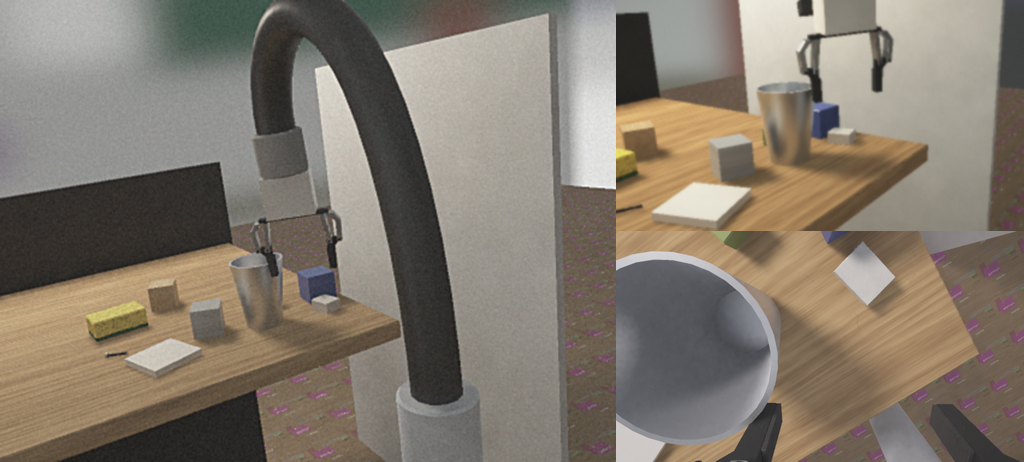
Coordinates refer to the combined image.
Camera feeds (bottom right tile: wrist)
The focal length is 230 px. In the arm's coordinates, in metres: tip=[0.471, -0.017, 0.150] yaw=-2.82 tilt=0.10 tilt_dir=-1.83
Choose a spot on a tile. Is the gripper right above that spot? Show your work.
Tile: at (635, 446)
Where the gripper would land: (837, 360)
Gap right in the picture ≈ -0.195 m
Gap up in the picture ≈ -0.083 m
Picture right, in the arm's axes = (cos(yaw), sin(yaw)) = (cos(-2.82), sin(-2.82)) = (-0.949, -0.316)
Picture up, in the arm's axes = (-sin(yaw), cos(yaw)) = (0.316, -0.949)
Move = gap right * picture right + gap up * picture up = -0.195 * (-0.949, -0.316) + (-0.083) * (0.316, -0.949) = (0.159, 0.140) m
Target = tip + move = (0.471, -0.017) + (0.159, 0.140) = (0.630, 0.123) m
Distance to move = sqrt(0.159^2 + 0.140^2) = 0.212 m
Lined up (within 0.02 m)? 0.212 >= 0.02, so no
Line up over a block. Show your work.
Block: at (863, 274)
Where the gripper would land: (837, 360)
Gap right in the picture ≈ 0.018 m
Gap up in the picture ≈ 0.077 m
Picture right, in the arm's axes = (cos(yaw), sin(yaw)) = (cos(-2.82), sin(-2.82)) = (-0.949, -0.316)
Picture up, in the arm's axes = (-sin(yaw), cos(yaw)) = (0.316, -0.949)
Move = gap right * picture right + gap up * picture up = 0.018 * (-0.949, -0.316) + 0.077 * (0.316, -0.949) = (0.007, -0.079) m
Target = tip + move = (0.471, -0.017) + (0.007, -0.079) = (0.478, -0.096) m
Distance to move = sqrt(0.007^2 + (-0.079)^2) = 0.079 m
Lined up to begin with (within 0.02 m)? 0.079 >= 0.02, so no
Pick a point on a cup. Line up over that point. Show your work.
Cup: at (691, 349)
Where the gripper would land: (837, 360)
Gap right in the picture ≈ -0.111 m
Gap up in the picture ≈ 0.023 m
Picture right, in the arm's axes = (cos(yaw), sin(yaw)) = (cos(-2.82), sin(-2.82)) = (-0.949, -0.316)
Picture up, in the arm's axes = (-sin(yaw), cos(yaw)) = (0.316, -0.949)
Move = gap right * picture right + gap up * picture up = -0.111 * (-0.949, -0.316) + 0.023 * (0.316, -0.949) = (0.113, 0.013) m
Target = tip + move = (0.471, -0.017) + (0.113, 0.013) = (0.584, -0.004) m
Distance to move = sqrt(0.113^2 + 0.013^2) = 0.114 m
Lined up to begin with (within 0.02 m)? 0.114 >= 0.02, so no
